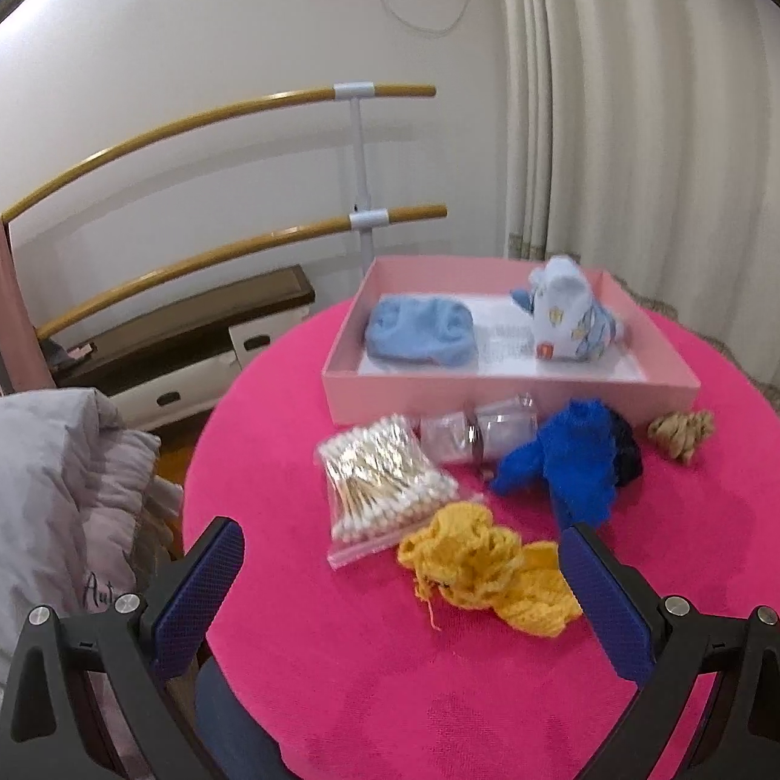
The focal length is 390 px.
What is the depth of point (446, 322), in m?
0.40
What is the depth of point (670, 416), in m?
0.28
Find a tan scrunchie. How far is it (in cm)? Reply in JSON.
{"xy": [681, 433], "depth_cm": 25.4}
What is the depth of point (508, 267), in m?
0.47
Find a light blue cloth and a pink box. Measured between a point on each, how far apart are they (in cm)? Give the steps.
Light blue cloth: at (420, 336), depth ≈ 39.1 cm
Pink box: at (510, 391), depth ≈ 29.9 cm
Difference in the image plane ≈ 9.2 cm
Depth difference = 39.1 − 29.9 = 9.2 cm
Total distance = √(difference in the image plane² + depth difference²) = √(9.2² + 9.2²) = 13.0 cm
